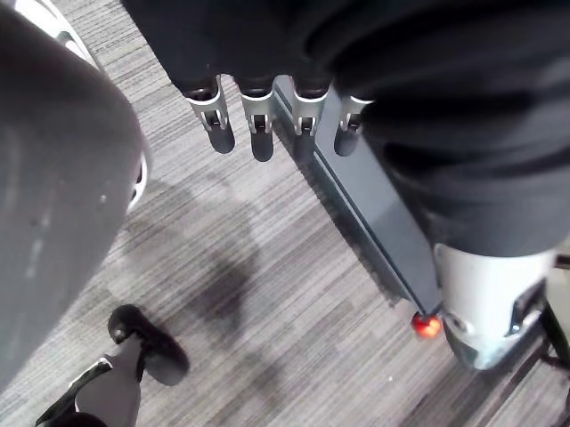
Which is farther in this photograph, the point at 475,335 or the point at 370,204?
the point at 370,204

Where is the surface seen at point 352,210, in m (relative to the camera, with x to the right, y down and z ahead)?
(0.116, -0.022, 0.532)

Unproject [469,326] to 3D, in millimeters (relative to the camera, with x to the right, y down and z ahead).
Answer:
(66, 39, 102)

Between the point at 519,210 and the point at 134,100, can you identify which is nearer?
the point at 519,210

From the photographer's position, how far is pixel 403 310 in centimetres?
69.9

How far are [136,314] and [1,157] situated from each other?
1.758 feet

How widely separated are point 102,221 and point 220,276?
47.5 cm

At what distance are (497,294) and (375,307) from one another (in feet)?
2.09

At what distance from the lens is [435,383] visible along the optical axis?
2.364 feet

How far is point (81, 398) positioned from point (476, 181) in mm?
451

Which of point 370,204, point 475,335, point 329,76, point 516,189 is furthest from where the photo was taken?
point 370,204

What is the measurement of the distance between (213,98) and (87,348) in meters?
0.61

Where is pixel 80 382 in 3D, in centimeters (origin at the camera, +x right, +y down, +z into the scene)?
(-31.2, 23.6, 39.5)

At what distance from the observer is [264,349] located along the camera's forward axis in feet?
1.99

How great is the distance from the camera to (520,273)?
79 millimetres

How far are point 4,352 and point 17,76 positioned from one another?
0.10m

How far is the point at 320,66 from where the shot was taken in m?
0.07

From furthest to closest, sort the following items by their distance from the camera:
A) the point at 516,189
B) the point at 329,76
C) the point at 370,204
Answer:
the point at 370,204 → the point at 329,76 → the point at 516,189

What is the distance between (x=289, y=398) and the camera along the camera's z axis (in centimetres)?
61.9

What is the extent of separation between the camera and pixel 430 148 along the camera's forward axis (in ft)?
0.20

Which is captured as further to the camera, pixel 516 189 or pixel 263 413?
pixel 263 413

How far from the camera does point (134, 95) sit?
1.775 feet

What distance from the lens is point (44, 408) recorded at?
1.616 ft
